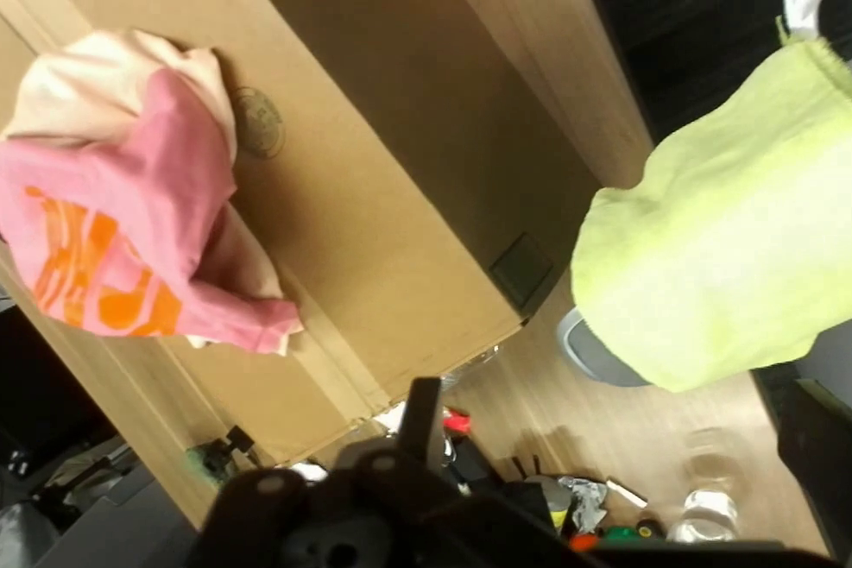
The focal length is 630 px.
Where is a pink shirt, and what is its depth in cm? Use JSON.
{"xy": [156, 173], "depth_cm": 39.7}
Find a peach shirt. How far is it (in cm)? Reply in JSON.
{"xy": [104, 78], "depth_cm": 44.8}
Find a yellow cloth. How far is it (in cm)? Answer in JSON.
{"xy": [769, 242], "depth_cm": 26.4}
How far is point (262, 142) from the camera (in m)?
0.46
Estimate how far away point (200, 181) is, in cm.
40.8
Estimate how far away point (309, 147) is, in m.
0.45
